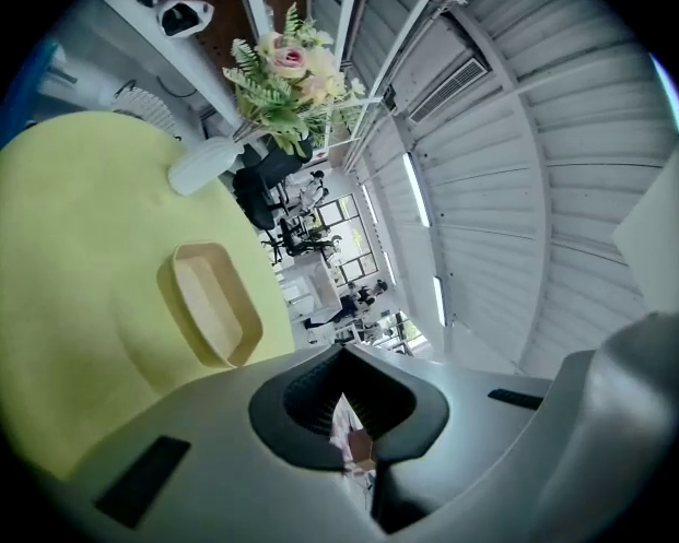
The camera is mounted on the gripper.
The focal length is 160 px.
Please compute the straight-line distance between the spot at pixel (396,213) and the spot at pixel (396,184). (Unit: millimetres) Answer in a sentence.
A straight line from the spot at pixel (396,213) to the spot at pixel (396,184) would be 877 millimetres long.

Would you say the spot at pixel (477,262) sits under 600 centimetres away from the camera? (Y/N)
Y

